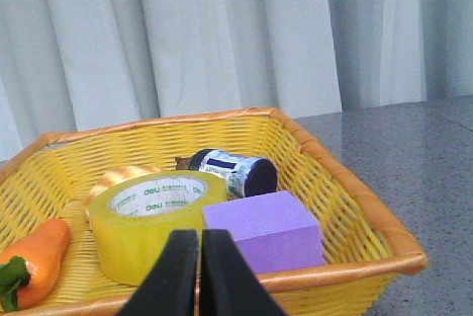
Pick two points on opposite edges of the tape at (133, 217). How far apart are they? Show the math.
Physical span ≈ 10.6 cm
Edges: (99, 256), (195, 172)
Span in the image = sqrt((195 - 99)^2 + (256 - 172)^2) = 128 px
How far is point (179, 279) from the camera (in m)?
0.088
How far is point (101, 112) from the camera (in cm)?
75.6
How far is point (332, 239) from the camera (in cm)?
33.0
